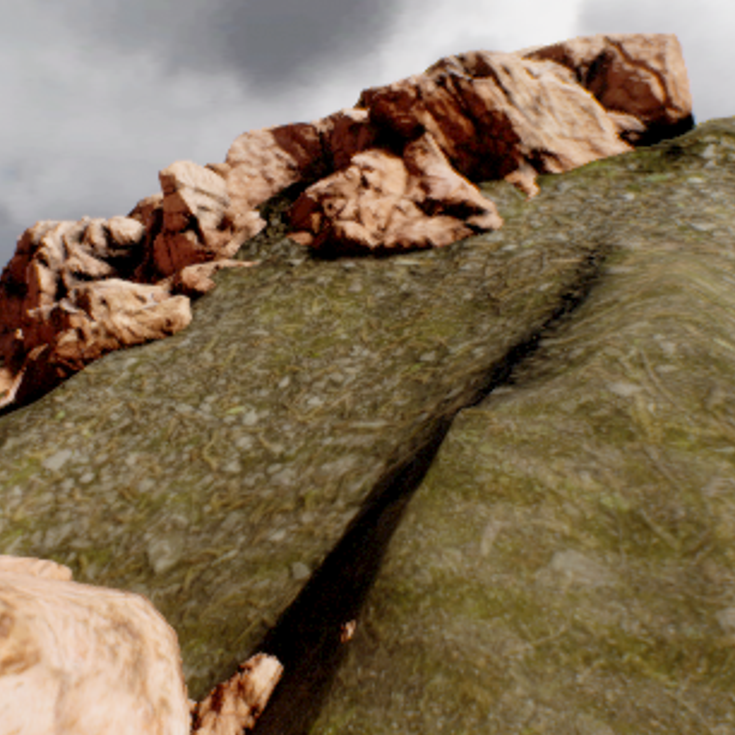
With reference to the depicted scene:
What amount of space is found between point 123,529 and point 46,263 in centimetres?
4061

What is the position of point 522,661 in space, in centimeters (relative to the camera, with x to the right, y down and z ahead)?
(246, 478, 1355)

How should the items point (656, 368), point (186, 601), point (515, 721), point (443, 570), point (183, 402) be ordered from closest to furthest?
point (515, 721) → point (443, 570) → point (656, 368) → point (186, 601) → point (183, 402)

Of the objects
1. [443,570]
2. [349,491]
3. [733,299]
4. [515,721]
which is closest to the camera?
[515,721]

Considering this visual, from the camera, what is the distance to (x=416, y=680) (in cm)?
1353

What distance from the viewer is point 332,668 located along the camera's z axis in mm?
14533

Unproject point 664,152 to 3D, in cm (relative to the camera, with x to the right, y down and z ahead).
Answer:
(2071, -1553, 5597)

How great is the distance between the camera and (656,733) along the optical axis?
12095 millimetres

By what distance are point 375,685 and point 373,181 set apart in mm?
45000

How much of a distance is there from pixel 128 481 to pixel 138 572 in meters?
6.47

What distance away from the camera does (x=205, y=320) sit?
45871 mm

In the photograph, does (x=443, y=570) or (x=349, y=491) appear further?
(x=349, y=491)

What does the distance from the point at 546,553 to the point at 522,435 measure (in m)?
3.99

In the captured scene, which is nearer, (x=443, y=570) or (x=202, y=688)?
(x=443, y=570)

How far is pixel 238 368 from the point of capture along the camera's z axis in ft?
130

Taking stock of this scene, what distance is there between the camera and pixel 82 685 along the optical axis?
1338cm

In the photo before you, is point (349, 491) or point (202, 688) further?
point (349, 491)

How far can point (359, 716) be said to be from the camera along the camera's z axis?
1327 cm

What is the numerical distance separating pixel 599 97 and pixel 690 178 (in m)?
14.7

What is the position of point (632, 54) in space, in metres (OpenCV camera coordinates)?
(20.95, -25.38, 62.26)

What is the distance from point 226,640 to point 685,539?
38.6ft

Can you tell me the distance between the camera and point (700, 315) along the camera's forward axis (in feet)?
83.3

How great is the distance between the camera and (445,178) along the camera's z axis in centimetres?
5306
